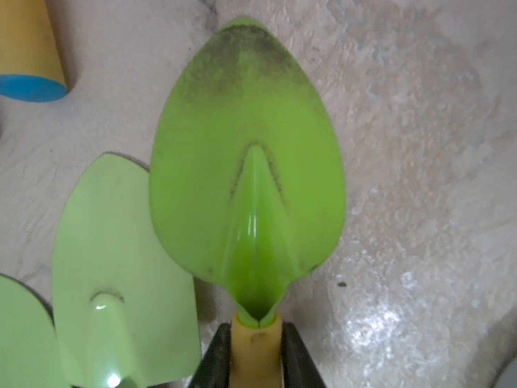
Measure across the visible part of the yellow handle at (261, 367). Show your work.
Real span ≈ 1.6 cm
Opposite edges: (231, 367), (281, 367)
Apparent span = 281 − 231 = 50 px
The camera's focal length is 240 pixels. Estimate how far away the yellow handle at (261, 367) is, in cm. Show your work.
Depth = focal length × real span / apparent span = 240 × 1.6 / 50 = 7.7 cm
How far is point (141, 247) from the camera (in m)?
0.111
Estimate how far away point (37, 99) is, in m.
0.107
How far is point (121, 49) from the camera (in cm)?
11.1
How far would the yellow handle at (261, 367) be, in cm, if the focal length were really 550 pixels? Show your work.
Depth = focal length × real span / apparent span = 550 × 1.6 / 50 = 17.6 cm
